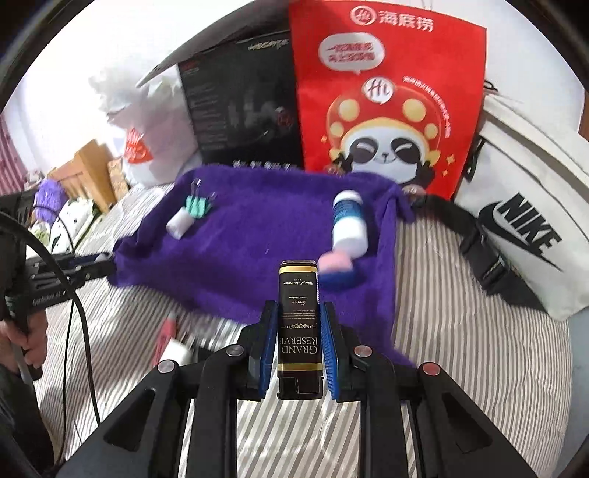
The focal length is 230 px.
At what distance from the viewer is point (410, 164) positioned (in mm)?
255

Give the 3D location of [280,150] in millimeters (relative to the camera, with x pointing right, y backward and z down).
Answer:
(-30, -331, -155)

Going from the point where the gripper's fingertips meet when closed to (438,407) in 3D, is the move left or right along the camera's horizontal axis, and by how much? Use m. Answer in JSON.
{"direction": "right", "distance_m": 0.041}

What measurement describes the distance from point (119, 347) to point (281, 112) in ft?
1.24

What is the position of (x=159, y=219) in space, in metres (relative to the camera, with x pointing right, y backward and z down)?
(-0.209, -0.291, -0.046)

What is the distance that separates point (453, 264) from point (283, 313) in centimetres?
22.3

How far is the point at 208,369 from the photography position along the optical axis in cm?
6.5

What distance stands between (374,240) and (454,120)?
0.18 m

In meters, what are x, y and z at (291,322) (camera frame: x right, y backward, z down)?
(-0.004, -0.113, 0.038)

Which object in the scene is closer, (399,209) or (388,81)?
(388,81)

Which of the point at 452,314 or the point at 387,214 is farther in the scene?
the point at 387,214

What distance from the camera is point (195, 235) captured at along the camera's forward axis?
28.7cm

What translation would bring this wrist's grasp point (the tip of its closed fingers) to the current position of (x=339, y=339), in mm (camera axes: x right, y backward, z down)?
(16, 42, 0)

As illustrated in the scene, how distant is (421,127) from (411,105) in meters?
0.03

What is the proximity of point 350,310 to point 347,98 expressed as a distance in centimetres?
23.9

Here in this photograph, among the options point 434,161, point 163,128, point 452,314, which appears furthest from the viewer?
point 163,128

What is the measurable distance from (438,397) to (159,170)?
490 mm

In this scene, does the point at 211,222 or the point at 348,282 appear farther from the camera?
the point at 211,222

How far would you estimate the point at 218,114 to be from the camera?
30.5 cm

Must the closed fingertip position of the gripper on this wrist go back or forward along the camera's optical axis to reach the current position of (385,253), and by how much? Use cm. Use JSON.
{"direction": "forward", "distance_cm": 7.7}

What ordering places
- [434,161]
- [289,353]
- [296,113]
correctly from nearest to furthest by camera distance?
1. [289,353]
2. [434,161]
3. [296,113]

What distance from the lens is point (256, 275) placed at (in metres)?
0.24

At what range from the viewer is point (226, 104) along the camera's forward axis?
0.29 meters

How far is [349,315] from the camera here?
0.20 metres

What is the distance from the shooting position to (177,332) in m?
0.20

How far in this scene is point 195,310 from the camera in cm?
21.2

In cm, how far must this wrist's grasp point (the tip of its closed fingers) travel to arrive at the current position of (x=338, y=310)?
8.4
